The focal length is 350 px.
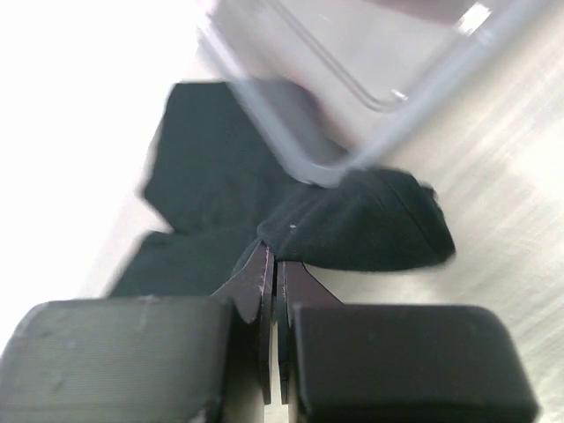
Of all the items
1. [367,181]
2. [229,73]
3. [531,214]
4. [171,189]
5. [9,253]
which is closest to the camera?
[367,181]

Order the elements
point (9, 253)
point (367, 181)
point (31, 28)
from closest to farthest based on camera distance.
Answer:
point (367, 181) → point (31, 28) → point (9, 253)

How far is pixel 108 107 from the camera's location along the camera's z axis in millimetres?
521

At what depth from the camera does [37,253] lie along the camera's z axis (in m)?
0.636

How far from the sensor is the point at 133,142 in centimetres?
58.3

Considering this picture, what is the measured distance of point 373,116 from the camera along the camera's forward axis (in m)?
0.316

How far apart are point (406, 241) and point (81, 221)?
645 mm

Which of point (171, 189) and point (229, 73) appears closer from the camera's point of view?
point (229, 73)

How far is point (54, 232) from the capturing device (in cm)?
62.3

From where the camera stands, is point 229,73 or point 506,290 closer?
point 506,290

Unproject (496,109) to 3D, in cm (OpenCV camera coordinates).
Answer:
(15.7, -7.5, 25.2)

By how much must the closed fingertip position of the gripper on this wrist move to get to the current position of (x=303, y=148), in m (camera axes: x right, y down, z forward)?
(0.019, -0.066, 0.119)

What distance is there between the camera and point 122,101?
52.6cm

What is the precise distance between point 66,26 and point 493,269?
20.93 inches

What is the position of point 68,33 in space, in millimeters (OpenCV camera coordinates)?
(-271, -224, 430)

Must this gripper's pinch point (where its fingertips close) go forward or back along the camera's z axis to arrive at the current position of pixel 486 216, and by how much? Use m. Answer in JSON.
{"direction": "forward", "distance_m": 0.101}

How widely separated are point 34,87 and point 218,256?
13.08 inches

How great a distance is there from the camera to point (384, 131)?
304mm

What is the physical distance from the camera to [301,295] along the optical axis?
0.088m

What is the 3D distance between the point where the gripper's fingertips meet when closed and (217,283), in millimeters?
308

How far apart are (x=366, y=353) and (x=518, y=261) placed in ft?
0.845

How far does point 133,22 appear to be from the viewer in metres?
0.460

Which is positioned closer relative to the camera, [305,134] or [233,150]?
[305,134]

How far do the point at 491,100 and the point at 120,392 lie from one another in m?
0.298

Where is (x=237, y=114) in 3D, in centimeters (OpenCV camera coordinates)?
(-6.2, -13.1, 46.6)

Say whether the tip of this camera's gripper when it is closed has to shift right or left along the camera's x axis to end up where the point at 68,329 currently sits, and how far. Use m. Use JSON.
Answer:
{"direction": "left", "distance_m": 0.018}

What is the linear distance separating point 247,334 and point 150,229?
0.563m
